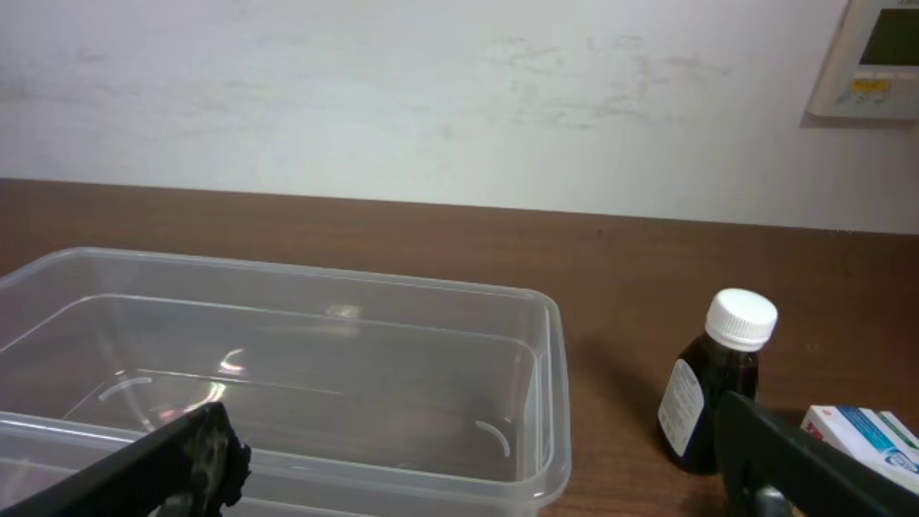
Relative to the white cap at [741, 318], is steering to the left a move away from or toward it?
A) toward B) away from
B
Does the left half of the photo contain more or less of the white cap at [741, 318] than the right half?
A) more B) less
B
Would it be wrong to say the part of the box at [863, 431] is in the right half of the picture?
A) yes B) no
B
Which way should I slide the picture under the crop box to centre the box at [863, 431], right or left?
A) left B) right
A
